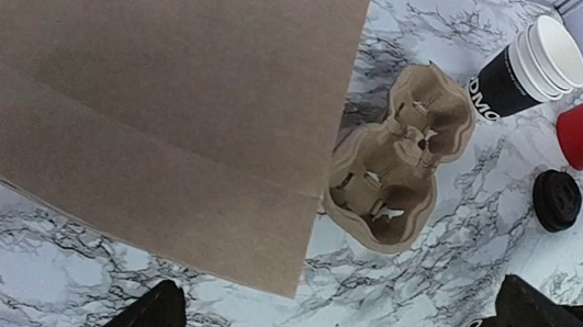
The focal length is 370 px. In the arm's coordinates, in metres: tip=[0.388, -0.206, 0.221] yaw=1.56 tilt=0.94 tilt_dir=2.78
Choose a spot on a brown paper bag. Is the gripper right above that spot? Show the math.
Brown paper bag: pixel (167, 45)
Where the gripper would land: (261, 287)
Error right in the picture ≈ -0.066 m
Error up in the picture ≈ 0.131 m
Picture right, in the arm's axes = (cos(yaw), sin(yaw)) = (cos(1.56), sin(1.56)) = (0.011, 1.000)
Picture up, in the arm's axes = (-sin(yaw), cos(yaw)) = (-1.000, 0.011)
Move = error right × picture right + error up × picture up = -0.066 × (0.011, 1.000) + 0.131 × (-1.000, 0.011) = (-0.132, -0.065) m
New position = tip + move = (0.388, -0.206) + (-0.132, -0.065) = (0.256, -0.271) m
Distance to move = √((-0.132)² + (-0.065)²) = 0.147 m
Lined up (within 0.02 m)? 0.147 ≥ 0.02, so no
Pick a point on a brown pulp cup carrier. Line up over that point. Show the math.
Brown pulp cup carrier: pixel (381, 196)
Where the gripper would land: (261, 287)
Error right in the picture ≈ 0.141 m
Error up in the picture ≈ 0.080 m
Picture right, in the arm's axes = (cos(yaw), sin(yaw)) = (cos(1.56), sin(1.56)) = (0.011, 1.000)
Picture up, in the arm's axes = (-sin(yaw), cos(yaw)) = (-1.000, 0.011)
Move = error right × picture right + error up × picture up = 0.141 × (0.011, 1.000) + 0.080 × (-1.000, 0.011) = (-0.078, 0.142) m
New position = tip + move = (0.388, -0.206) + (-0.078, 0.142) = (0.310, -0.064) m
Distance to move = √((-0.078)² + 0.142²) = 0.162 m
Already lined up (within 0.02 m)? 0.162 ≥ 0.02, so no
